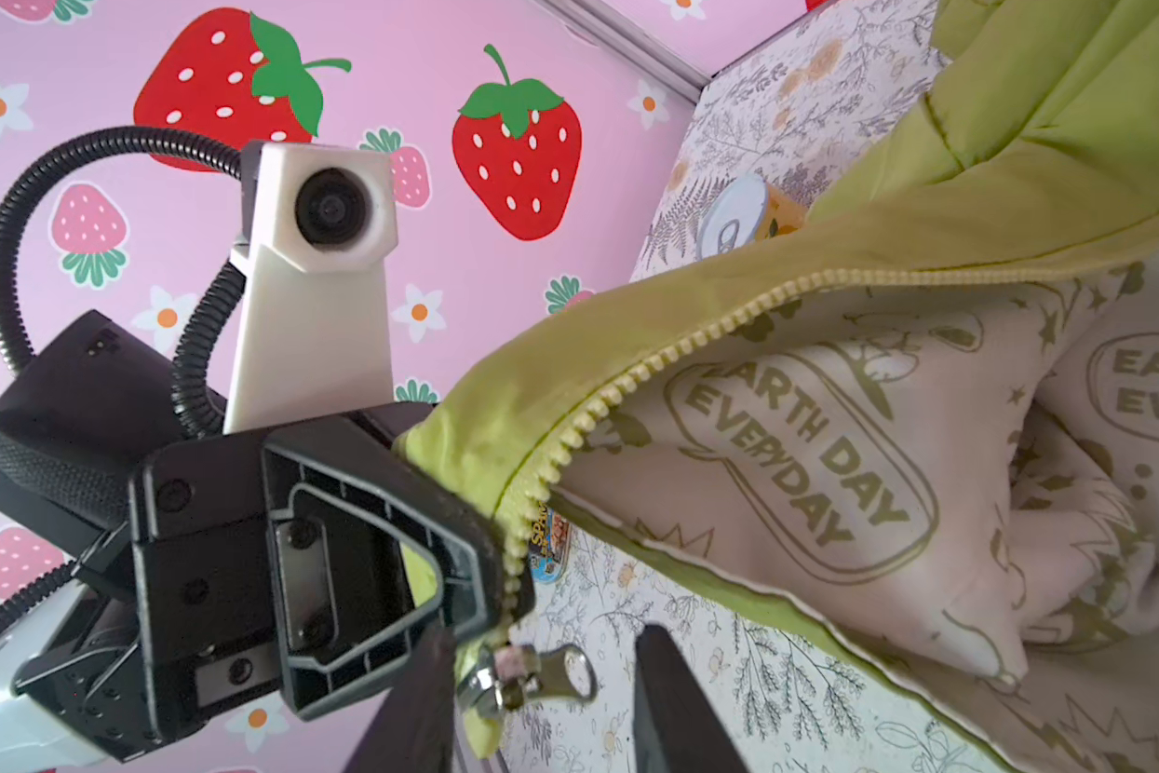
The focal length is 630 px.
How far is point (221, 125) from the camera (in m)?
0.673
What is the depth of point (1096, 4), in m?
0.223
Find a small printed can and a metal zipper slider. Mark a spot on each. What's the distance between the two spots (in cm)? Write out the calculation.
Small printed can: at (755, 210), depth ≈ 43.8 cm
Metal zipper slider: at (519, 676), depth ≈ 11.0 cm
Difference across the image ≈ 19.8 cm
Depth difference = 43.8 - 11.0 = 32.8 cm
Straight-line distance = √(difference across the image² + depth difference²) = √(19.8² + 32.8²) = 38.3 cm
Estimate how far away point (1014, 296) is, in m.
0.179
